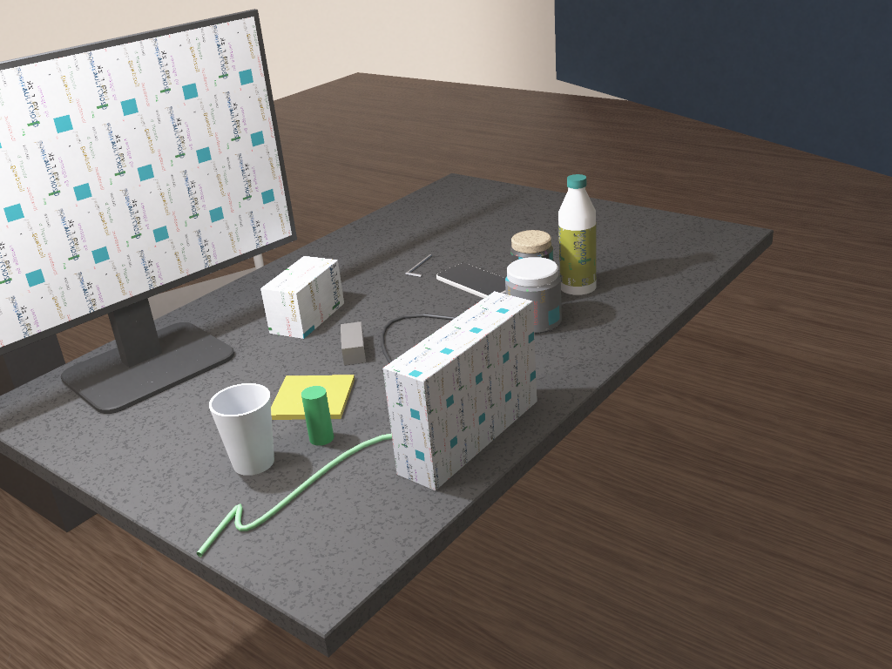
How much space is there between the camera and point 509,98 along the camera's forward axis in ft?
20.55

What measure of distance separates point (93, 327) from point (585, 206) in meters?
2.79

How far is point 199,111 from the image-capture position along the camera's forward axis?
131.3cm

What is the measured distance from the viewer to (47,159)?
46.74 inches

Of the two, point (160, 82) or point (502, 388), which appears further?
point (160, 82)

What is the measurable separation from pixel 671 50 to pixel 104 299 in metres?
4.87

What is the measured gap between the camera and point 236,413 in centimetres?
114.2

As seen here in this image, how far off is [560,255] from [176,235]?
0.60 meters

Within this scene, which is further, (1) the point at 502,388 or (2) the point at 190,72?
(2) the point at 190,72

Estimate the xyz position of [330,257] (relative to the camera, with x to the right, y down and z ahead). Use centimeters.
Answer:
(-21.5, -14.3, 170.2)

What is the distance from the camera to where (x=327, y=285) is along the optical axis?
146.7 cm

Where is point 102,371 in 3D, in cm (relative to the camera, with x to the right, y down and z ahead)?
(-51.4, 5.5, 136.7)

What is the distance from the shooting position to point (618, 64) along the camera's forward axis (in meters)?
5.97

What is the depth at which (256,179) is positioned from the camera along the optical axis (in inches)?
55.56

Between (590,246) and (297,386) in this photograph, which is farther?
(590,246)

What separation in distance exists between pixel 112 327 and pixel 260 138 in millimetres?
359

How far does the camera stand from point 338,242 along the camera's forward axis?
69.37 inches

